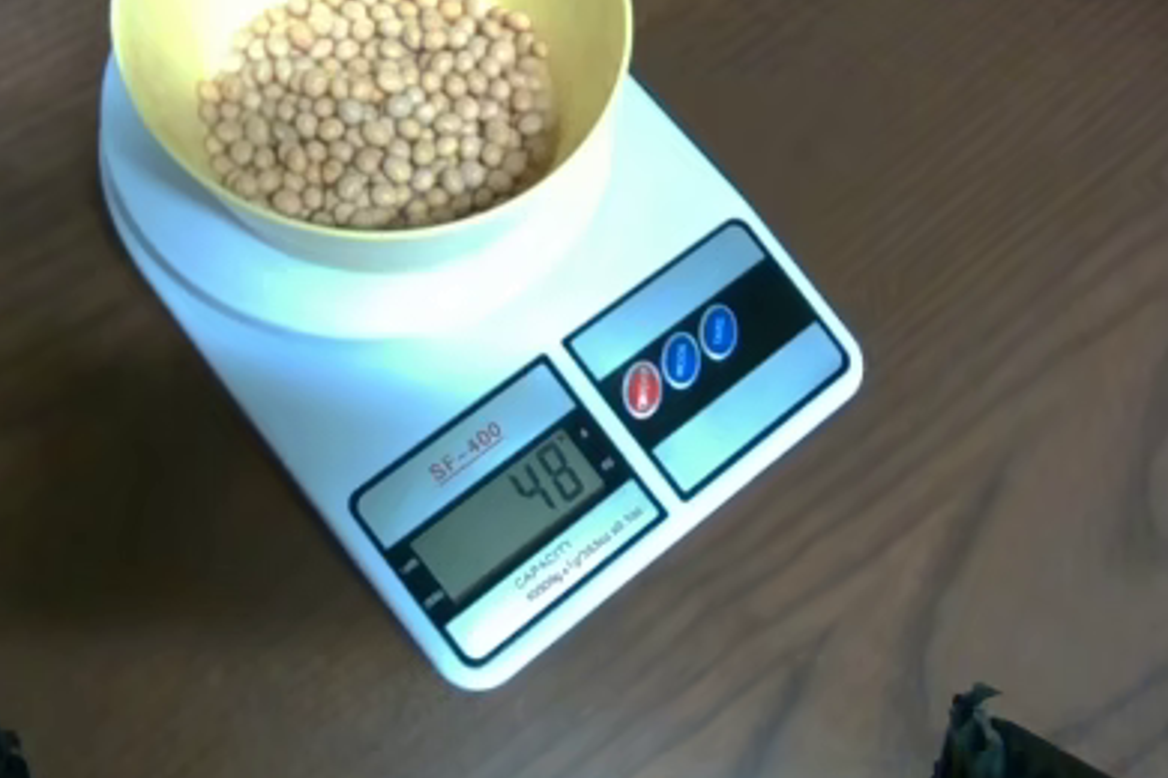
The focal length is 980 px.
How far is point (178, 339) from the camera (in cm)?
28.3
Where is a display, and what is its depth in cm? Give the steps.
Location: (549, 483)
Edge pixels: (433, 572), (582, 457)
Apparent span = sqrt((582 - 433)**2 + (572 - 457)**2) = 188 px
Real span ~ 5.0 cm
Distance = focal length * real span / apparent span = 980 * 5.0 / 188 = 26.1 cm
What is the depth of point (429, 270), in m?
0.245
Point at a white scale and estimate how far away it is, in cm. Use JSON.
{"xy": [516, 402], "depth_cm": 26.3}
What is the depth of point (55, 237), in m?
0.289
